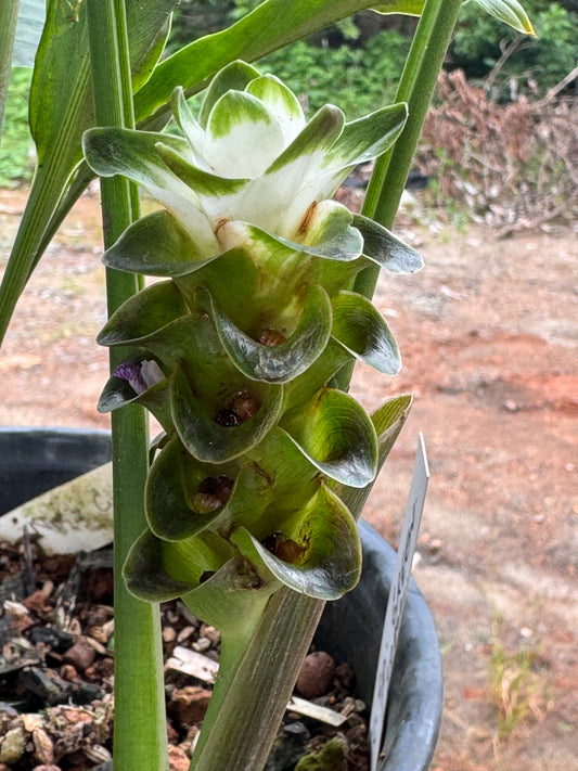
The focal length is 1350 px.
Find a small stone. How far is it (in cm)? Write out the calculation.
Position in the image: (316, 675)
Opposite edges: (306, 697), (324, 652)
Apparent size = √((324 - 306)² + (697 - 652)²) = 48 px
True size ≈ 1.8 cm
Distance from the camera = focal length · true size / apparent size = 1350 · 1.8 / 48 = 50.6 cm
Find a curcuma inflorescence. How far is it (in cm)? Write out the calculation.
Position in the image: (249, 344)
Opposite edges: (241, 634), (249, 66)
Apparent size = √((249 - 241)² + (634 - 66)²) = 568 px
True size ≈ 13.4 cm
Distance from the camera = focal length · true size / apparent size = 1350 · 13.4 / 568 = 31.8 cm
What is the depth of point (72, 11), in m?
0.391
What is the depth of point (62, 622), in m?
0.513
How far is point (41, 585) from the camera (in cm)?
54.0
